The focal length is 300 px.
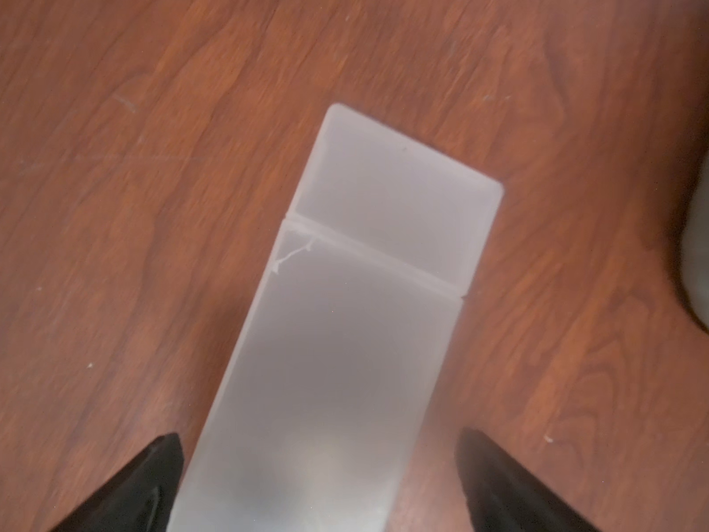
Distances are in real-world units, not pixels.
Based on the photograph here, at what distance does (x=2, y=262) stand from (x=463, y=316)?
189 mm

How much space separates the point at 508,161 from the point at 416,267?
0.075 meters

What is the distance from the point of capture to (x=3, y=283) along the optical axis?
100 millimetres

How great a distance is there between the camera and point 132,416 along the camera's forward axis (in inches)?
4.22

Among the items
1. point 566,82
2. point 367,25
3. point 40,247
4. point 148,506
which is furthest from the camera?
point 566,82

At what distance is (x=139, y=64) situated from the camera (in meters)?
0.114

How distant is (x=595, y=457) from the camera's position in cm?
15.0

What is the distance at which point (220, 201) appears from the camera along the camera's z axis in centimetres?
11.9

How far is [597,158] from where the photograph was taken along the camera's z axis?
0.518ft

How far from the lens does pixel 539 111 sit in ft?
0.500

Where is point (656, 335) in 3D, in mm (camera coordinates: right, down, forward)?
(145, 32, 160)

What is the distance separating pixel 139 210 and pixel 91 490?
0.104 metres

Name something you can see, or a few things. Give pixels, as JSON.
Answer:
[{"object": "frosted pencil case", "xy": [363, 322]}]

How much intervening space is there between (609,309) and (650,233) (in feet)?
0.137

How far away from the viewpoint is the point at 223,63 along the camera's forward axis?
0.121 meters

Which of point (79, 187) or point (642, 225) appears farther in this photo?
point (642, 225)

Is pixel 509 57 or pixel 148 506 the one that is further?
pixel 509 57

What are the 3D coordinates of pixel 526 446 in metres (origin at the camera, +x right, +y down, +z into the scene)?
(0.077, 0.077, 0.143)
